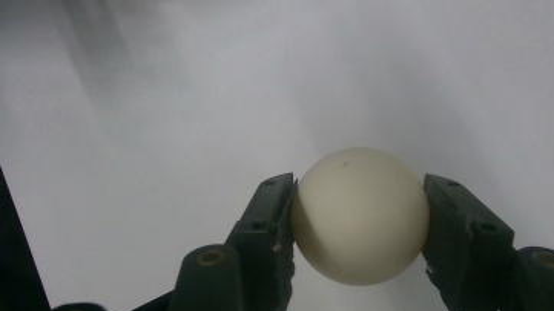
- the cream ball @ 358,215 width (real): 3 centimetres
